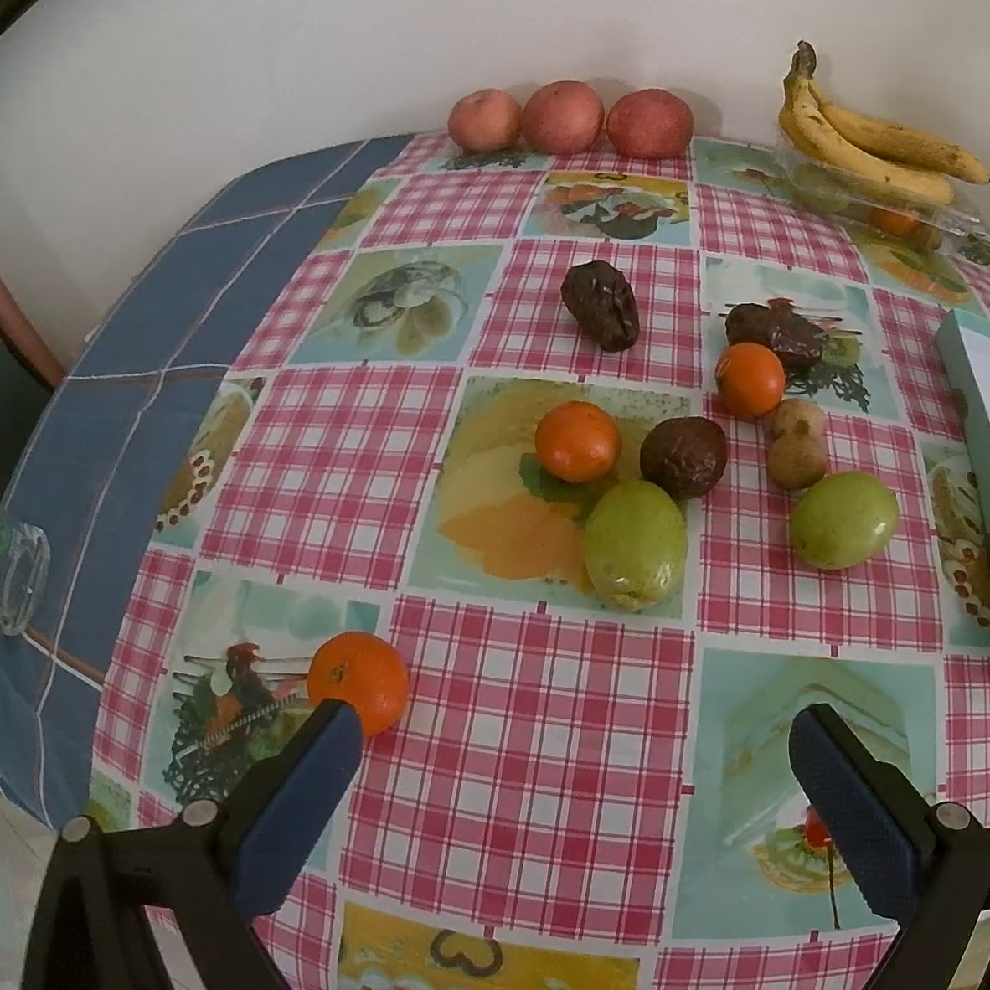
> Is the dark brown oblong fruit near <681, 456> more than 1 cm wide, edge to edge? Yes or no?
yes
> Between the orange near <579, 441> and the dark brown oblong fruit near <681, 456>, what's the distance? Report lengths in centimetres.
4.1 cm
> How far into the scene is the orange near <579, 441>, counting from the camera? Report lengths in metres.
0.201 m
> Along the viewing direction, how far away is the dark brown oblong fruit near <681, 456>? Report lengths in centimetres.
19.5 cm
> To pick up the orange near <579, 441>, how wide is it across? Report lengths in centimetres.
3.4 cm
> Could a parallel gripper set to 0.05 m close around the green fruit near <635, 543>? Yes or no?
yes
